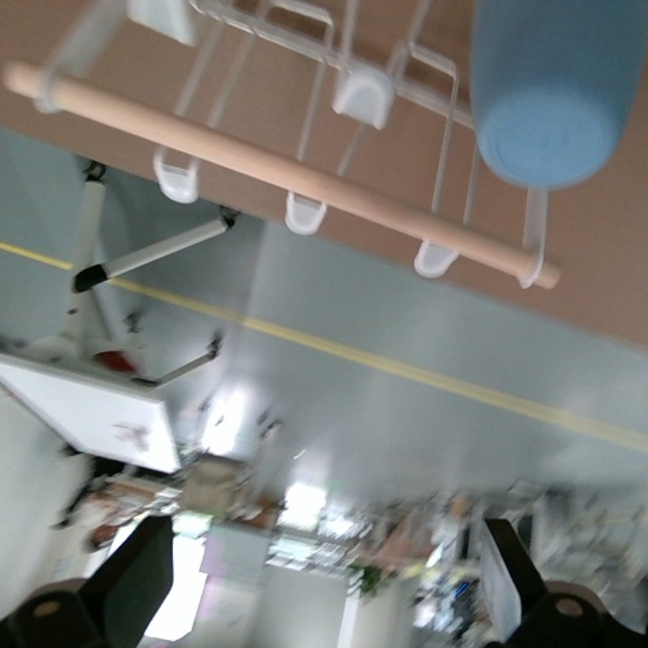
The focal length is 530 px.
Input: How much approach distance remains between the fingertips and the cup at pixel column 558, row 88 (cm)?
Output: That'd be 3.6 cm.
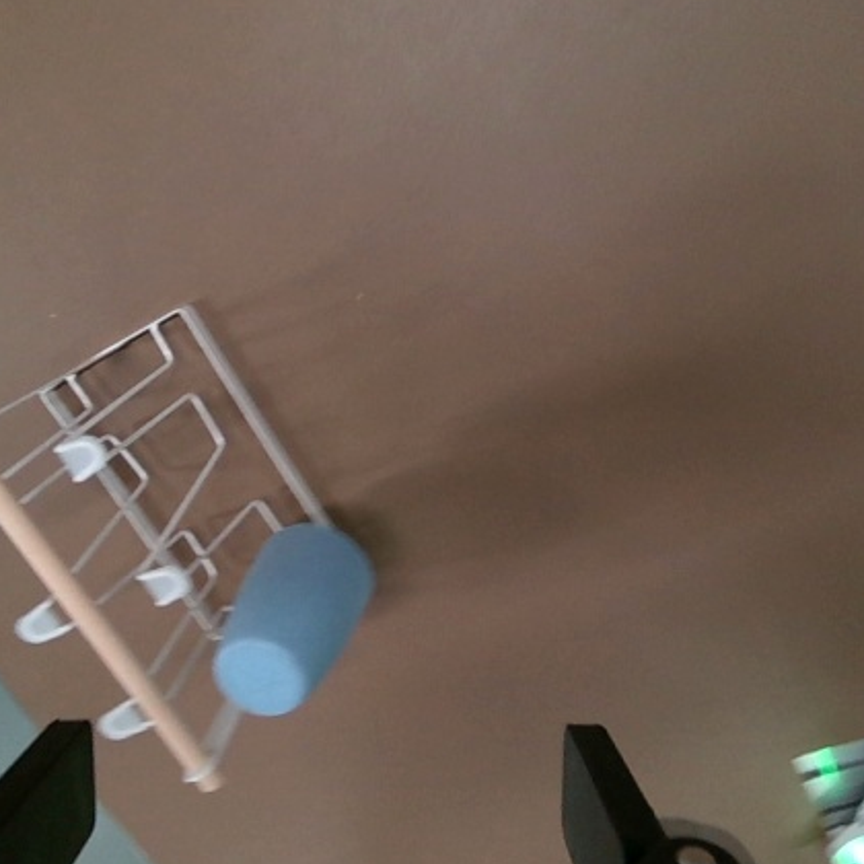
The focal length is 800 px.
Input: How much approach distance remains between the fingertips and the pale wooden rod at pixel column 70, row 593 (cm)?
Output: That'd be 25.1 cm.
